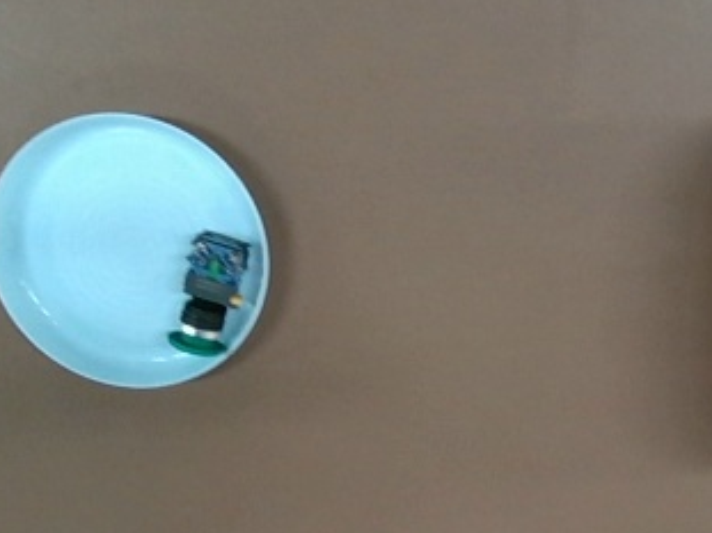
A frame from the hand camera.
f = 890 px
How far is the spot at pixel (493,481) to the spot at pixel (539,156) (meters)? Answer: 0.238m
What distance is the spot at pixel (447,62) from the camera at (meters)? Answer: 0.577m
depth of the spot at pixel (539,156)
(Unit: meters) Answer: 0.585m
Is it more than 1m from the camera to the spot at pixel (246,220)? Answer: Nope
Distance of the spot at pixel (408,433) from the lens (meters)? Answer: 0.636m
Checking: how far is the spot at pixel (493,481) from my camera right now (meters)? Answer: 0.638m
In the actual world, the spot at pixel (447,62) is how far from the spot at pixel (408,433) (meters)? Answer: 0.259m
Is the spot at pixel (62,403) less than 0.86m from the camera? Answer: Yep
